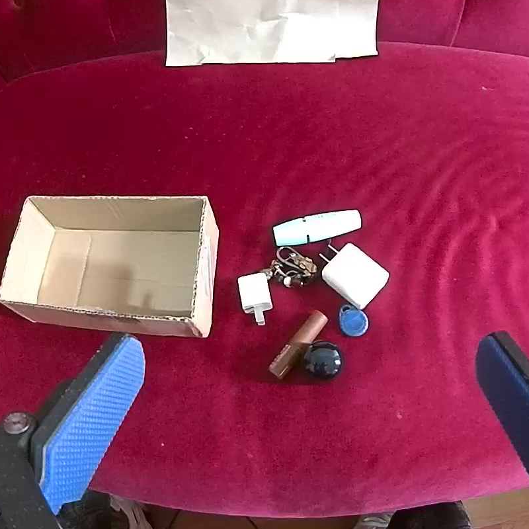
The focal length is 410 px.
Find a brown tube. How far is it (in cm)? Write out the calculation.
Location: (307, 333)
Endpoints: (274, 375), (322, 313)
Span in the image = sqrt((322 - 274)^2 + (375 - 313)^2) = 78 px
Physical span: about 6.9 cm
Depth = focal length * physical span / span in the image = 410 * 6.9 / 78 = 36.3 cm
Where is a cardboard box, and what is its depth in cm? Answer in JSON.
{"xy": [94, 262], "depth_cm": 38.6}
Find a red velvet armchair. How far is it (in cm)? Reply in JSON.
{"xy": [487, 172], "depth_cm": 42.4}
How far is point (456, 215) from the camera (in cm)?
39.7
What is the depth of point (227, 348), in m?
0.345
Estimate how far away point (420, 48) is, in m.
0.544
